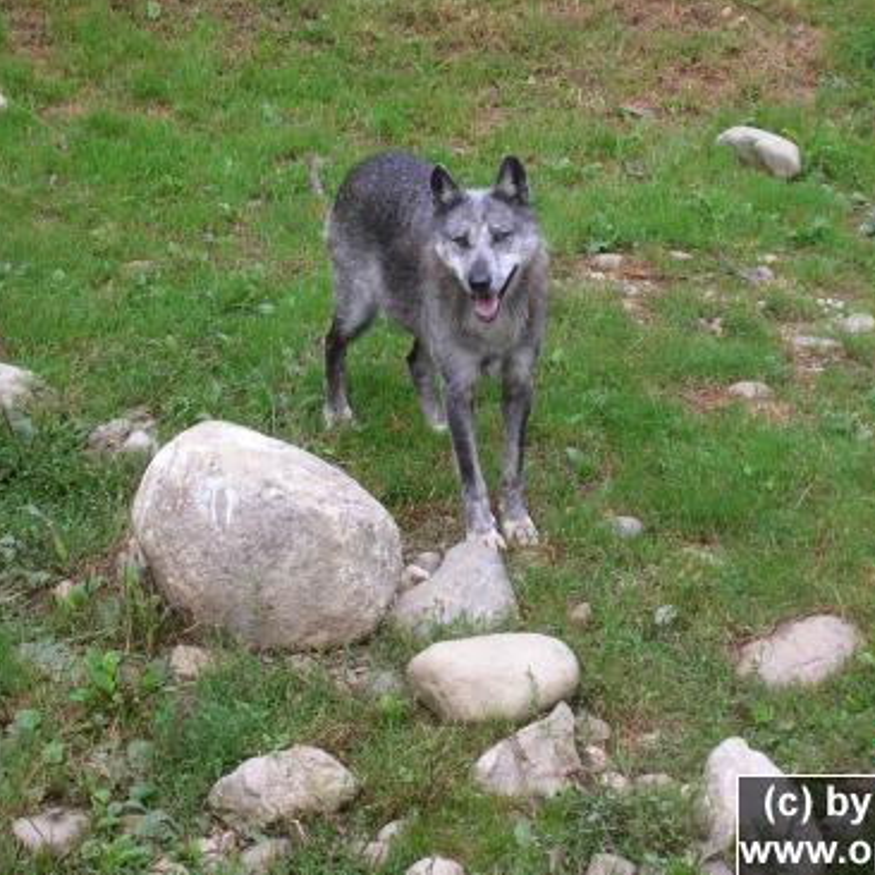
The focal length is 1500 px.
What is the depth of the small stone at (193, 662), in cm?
614.5
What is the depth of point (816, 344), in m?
9.430
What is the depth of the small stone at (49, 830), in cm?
527.7
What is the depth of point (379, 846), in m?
5.285
